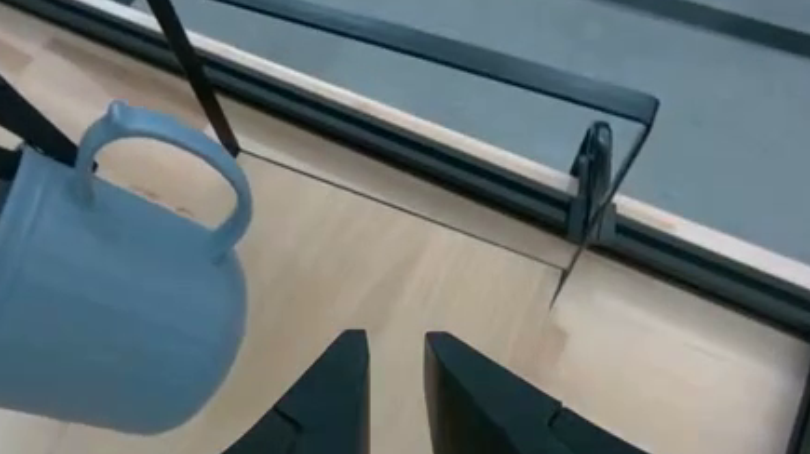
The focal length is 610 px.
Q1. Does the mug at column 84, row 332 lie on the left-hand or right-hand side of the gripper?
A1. left

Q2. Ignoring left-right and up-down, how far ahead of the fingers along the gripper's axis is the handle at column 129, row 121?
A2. ~8.4 centimeters

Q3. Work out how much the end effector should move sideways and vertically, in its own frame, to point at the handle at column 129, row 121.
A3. left: 7.6 centimeters, up: 2.9 centimeters

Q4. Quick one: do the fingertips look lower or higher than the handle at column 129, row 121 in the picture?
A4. lower

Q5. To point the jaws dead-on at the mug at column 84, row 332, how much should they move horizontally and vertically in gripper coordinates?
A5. left: 9.2 centimeters, down: 3.2 centimeters

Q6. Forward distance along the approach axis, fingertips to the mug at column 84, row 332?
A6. ~6.8 centimeters

